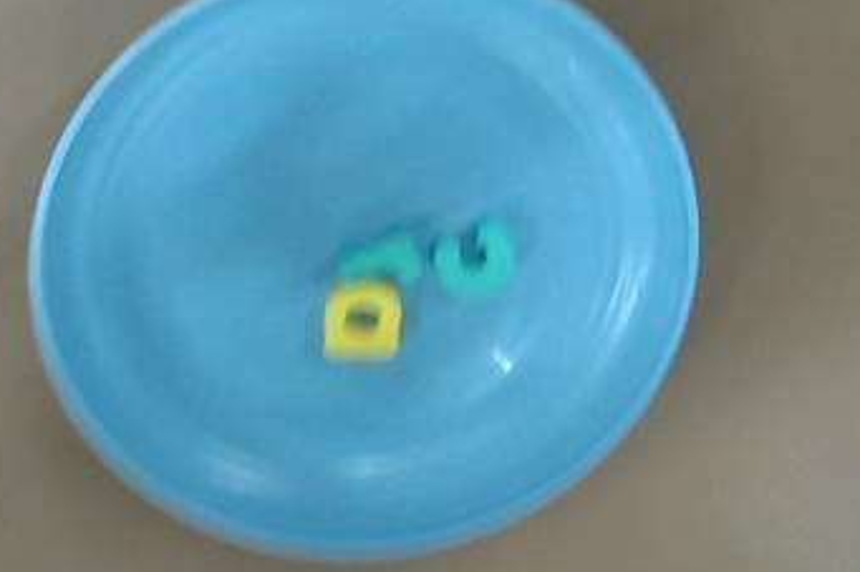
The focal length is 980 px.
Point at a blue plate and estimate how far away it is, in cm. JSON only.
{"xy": [344, 97], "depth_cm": 28.3}
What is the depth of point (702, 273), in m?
0.33
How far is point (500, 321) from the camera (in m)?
0.32
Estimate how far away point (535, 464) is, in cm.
33.3
